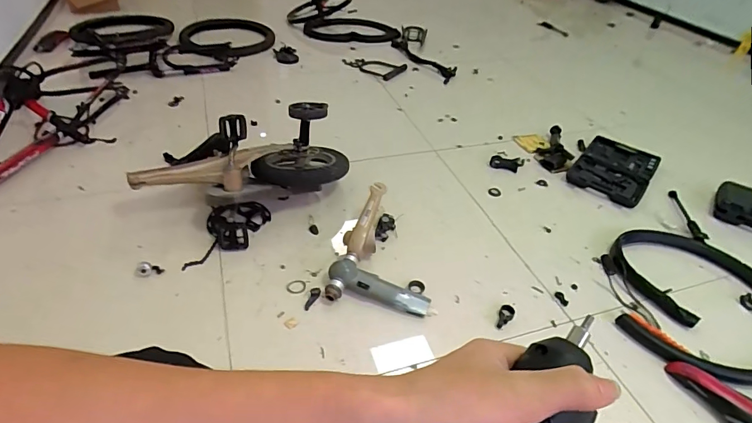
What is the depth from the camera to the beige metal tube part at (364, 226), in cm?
118.7
